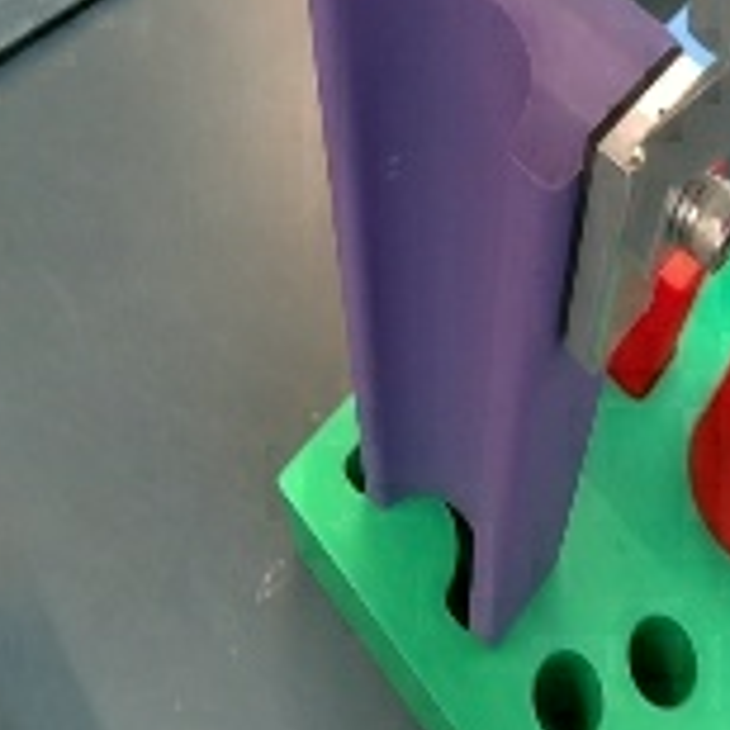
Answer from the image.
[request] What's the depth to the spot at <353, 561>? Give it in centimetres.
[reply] 24.2 centimetres or so.
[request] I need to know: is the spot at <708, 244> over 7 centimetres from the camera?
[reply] yes
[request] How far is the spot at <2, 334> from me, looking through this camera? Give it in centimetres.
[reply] Somewhere near 34.3 centimetres.
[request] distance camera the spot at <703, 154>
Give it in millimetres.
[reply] Roughly 102 millimetres.
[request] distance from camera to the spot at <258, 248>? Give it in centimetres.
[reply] Close to 35.3 centimetres.
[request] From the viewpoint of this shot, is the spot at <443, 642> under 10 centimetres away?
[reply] no
